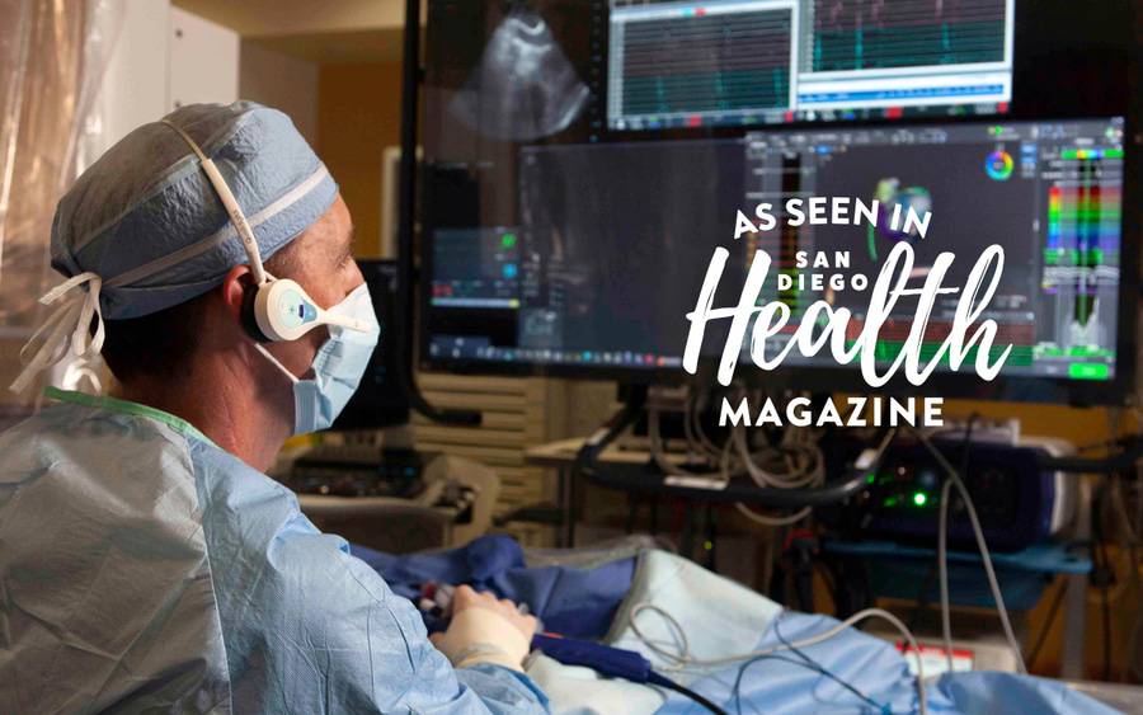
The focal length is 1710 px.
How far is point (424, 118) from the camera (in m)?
2.337
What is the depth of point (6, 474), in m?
1.405
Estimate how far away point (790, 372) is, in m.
2.082
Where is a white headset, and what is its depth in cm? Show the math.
Pixel: (267, 290)
Edge pixels: (165, 120), (302, 333)
Apparent size = √((302 - 165)² + (333 - 120)²) = 253 px
Real size ≈ 22.4 cm
Distance from the camera = focal length × real size / apparent size = 1710 × 22.4 / 253 = 151.4 cm
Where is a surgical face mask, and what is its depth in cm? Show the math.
Pixel: (333, 366)
Edge pixels: (297, 433), (368, 290)
Apparent size = √((368 - 297)² + (433 - 290)²) = 160 px
Real size ≈ 15.5 cm
Distance from the camera = focal length × real size / apparent size = 1710 × 15.5 / 160 = 165.7 cm
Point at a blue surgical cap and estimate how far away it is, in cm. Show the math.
Pixel: (182, 208)
Edge pixels: (55, 267), (309, 147)
Apparent size = √((309 - 55)² + (267 - 147)²) = 281 px
Real size ≈ 24.6 cm
Distance from the camera = focal length × real size / apparent size = 1710 × 24.6 / 281 = 149.7 cm
